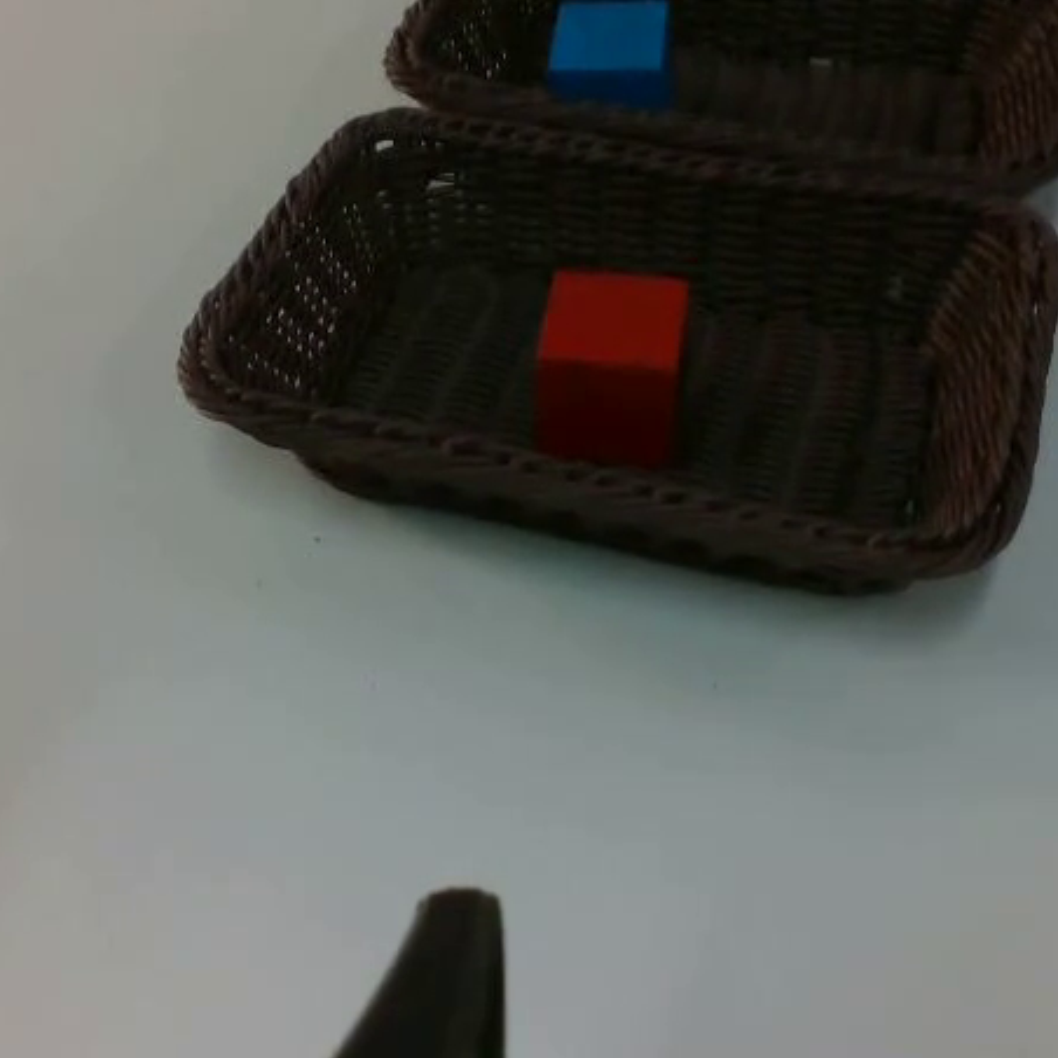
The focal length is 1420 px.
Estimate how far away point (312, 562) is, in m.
0.527
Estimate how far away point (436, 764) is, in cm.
46.6
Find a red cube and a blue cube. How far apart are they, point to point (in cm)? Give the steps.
Red cube: pixel (612, 333), depth ≈ 50.5 cm
Blue cube: pixel (612, 47), depth ≈ 62.2 cm
Difference across the image ≈ 14.5 cm
Depth difference = 62.2 − 50.5 = 11.7 cm
Straight-line distance = √(difference across the image² + depth difference²) = √(14.5² + 11.7²) = 18.6 cm
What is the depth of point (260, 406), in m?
0.490
